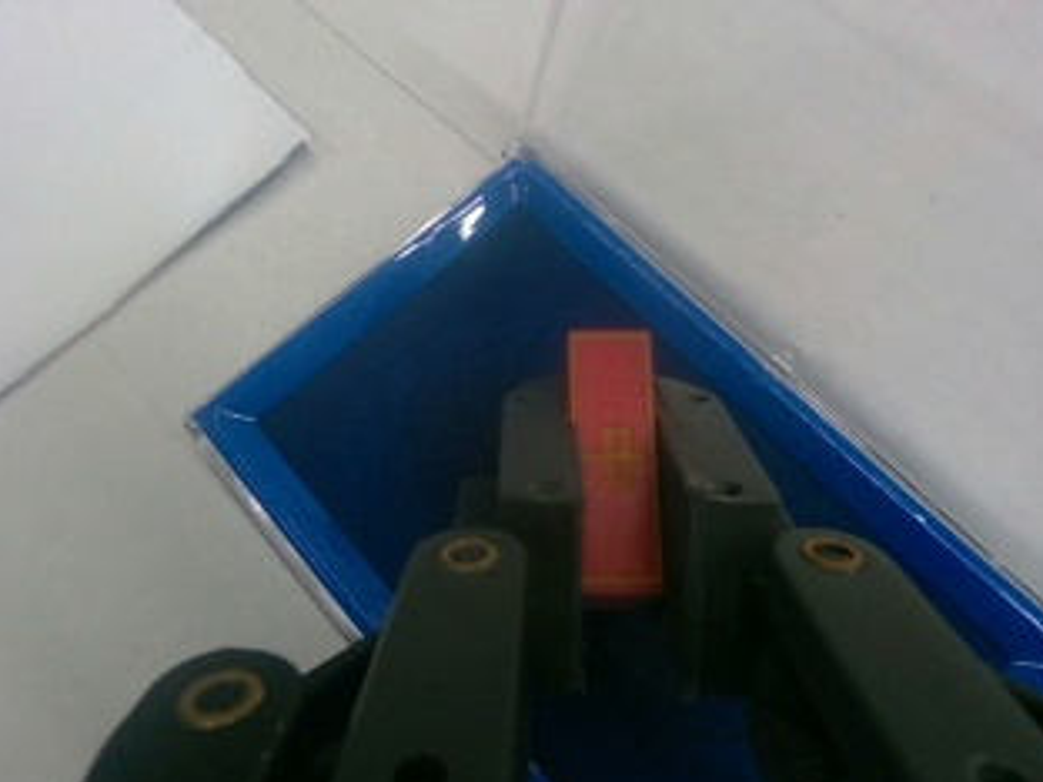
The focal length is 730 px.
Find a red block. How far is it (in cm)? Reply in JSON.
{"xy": [613, 365], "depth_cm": 9.7}
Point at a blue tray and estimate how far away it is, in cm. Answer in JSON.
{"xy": [345, 429], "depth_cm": 13.1}
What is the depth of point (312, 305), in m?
0.16
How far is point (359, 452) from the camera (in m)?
0.13
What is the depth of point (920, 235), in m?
0.15
